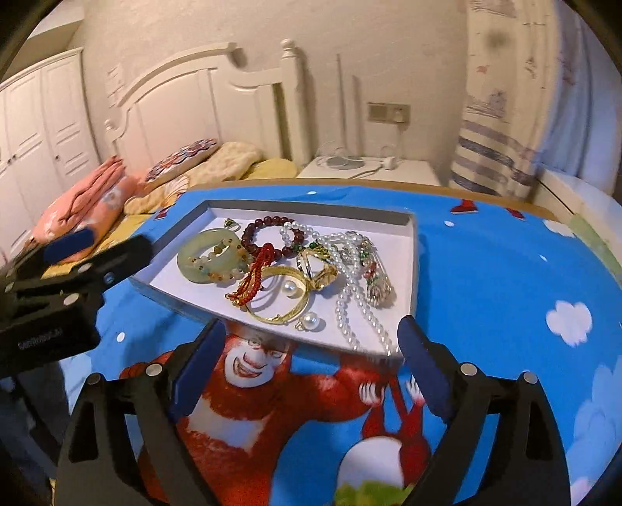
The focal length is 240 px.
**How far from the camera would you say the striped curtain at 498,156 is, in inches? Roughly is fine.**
20

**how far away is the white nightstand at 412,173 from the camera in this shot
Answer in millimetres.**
794

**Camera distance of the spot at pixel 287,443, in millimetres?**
117

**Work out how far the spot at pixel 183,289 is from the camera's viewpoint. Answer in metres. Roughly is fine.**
0.23

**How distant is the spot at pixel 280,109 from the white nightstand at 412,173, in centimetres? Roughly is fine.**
62

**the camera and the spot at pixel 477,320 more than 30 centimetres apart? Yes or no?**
No.

